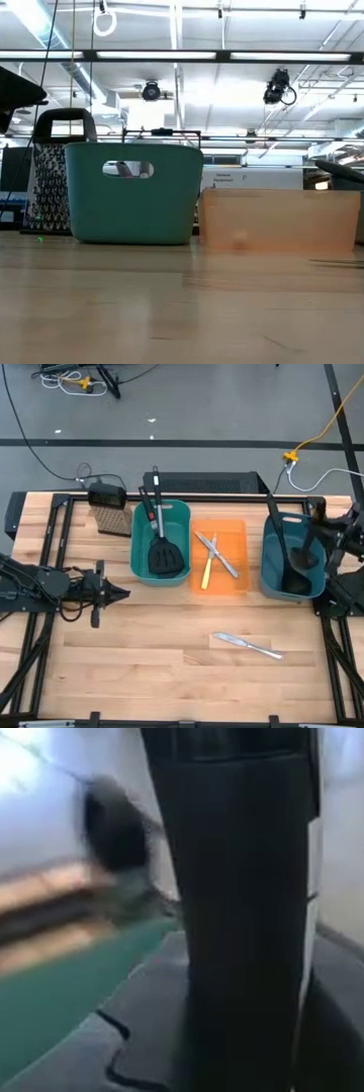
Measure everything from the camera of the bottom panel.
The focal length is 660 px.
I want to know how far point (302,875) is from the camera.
about 3 in
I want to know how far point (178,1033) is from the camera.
about 3 in
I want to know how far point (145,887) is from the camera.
about 26 in
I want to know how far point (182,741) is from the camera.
about 3 in
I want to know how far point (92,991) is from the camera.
about 24 in
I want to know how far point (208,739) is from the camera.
about 3 in
